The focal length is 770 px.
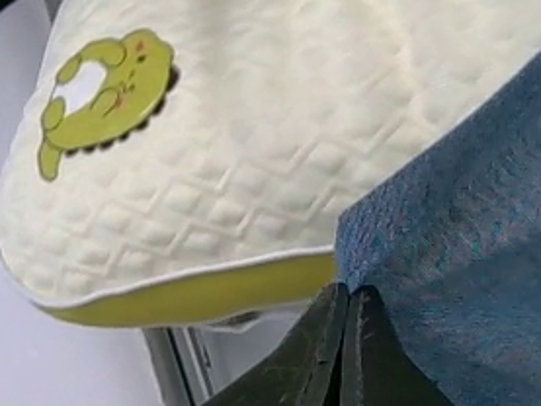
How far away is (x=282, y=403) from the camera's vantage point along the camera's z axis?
88 millimetres

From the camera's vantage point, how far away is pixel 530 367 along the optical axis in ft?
0.598

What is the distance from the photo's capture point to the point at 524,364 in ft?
0.598

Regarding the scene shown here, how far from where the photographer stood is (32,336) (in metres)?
0.490

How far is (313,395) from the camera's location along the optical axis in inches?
3.57

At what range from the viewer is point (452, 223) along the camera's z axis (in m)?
0.180

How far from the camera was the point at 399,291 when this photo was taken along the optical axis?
17.4cm

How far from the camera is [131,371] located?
1.465 ft
